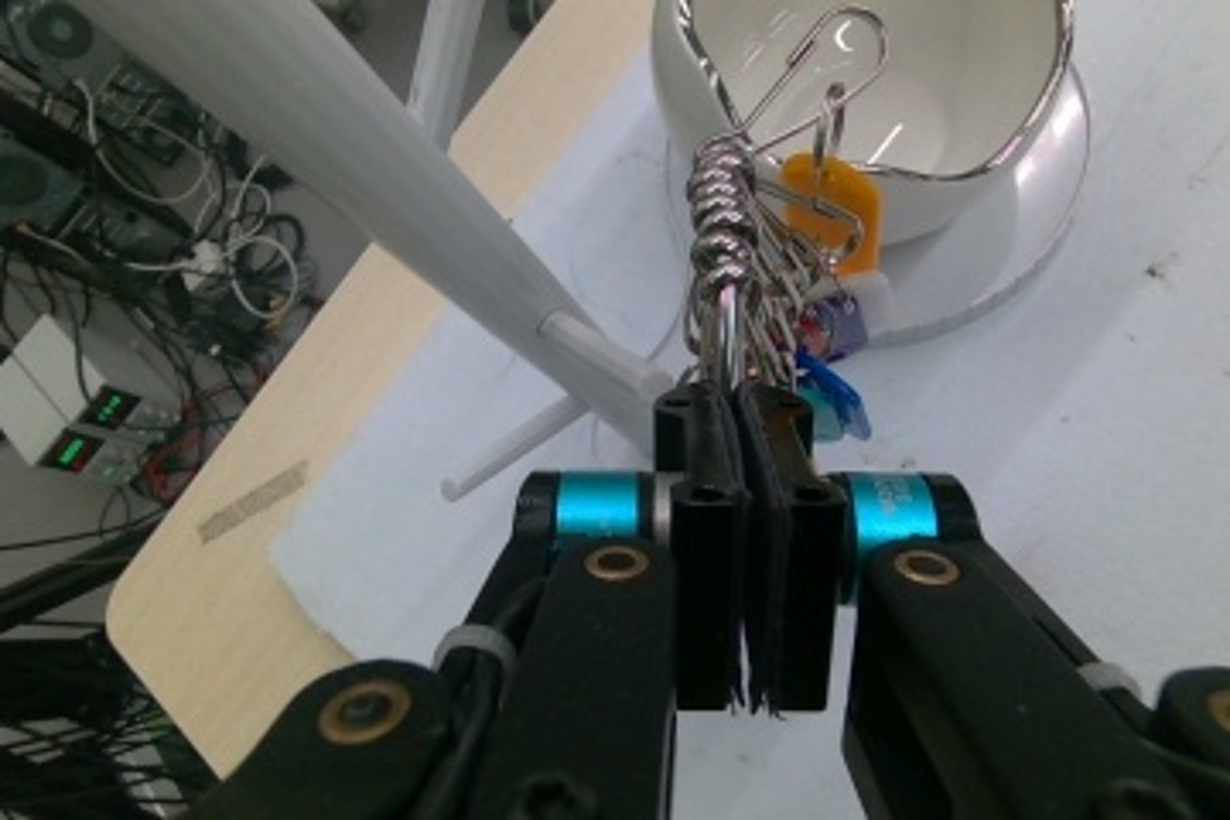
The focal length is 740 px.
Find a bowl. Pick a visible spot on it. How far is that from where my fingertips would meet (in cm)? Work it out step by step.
Where the fingertips would meet: pixel (719, 459), depth ~ 11.4 cm
Bowl: pixel (944, 117), depth ~ 28.8 cm
Ahead = object depth - fingertip depth = 28.8 - 11.4 = 17.4 cm
Right of the fingertips ~ 10.3 cm
Down from the fingertips ~ -12.1 cm
Straight-line distance = sqrt(ahead**2 + right**2 + down**2) = sqrt(17.4**2 + 10.3**2 + (-12.1)**2) = 23.6 cm
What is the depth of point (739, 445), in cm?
9.5
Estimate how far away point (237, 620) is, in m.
0.35
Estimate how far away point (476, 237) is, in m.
0.13
